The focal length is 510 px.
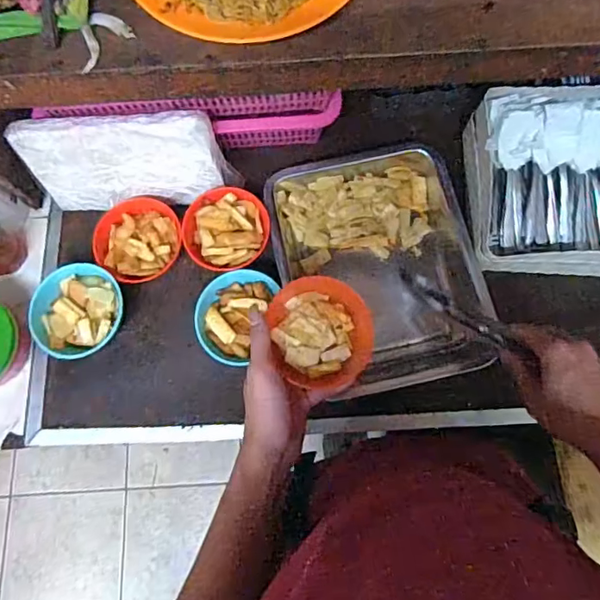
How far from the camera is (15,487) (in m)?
1.381

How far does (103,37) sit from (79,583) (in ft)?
4.549

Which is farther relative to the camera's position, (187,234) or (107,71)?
(187,234)

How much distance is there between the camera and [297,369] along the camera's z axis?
57.3 centimetres

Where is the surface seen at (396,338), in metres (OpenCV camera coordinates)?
(0.126, 0.046, 0.681)

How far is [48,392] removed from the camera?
0.659m

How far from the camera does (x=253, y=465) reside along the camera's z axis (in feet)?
1.604

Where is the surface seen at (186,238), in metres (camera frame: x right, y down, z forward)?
(-0.144, -0.081, 0.645)

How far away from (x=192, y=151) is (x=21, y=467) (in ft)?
3.725

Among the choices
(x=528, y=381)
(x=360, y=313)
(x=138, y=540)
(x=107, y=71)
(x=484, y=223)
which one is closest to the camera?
(x=107, y=71)

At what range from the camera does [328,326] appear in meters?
0.581

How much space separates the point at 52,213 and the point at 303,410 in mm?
445

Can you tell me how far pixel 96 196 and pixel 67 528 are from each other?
1059mm

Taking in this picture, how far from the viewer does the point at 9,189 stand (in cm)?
63.8

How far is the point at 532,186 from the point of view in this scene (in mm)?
622

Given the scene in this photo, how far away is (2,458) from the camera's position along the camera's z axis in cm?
142.3

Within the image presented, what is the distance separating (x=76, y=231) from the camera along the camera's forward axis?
27.46 inches

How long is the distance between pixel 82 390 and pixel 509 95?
64.8 cm

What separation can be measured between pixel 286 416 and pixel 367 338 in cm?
12.7

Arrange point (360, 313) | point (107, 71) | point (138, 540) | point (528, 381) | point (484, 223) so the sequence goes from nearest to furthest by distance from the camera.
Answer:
point (107, 71), point (528, 381), point (360, 313), point (484, 223), point (138, 540)

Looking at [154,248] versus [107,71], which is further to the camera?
[154,248]

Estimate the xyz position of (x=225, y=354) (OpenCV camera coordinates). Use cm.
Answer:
(-8.9, 6.2, 63.1)

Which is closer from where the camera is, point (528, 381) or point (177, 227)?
point (528, 381)
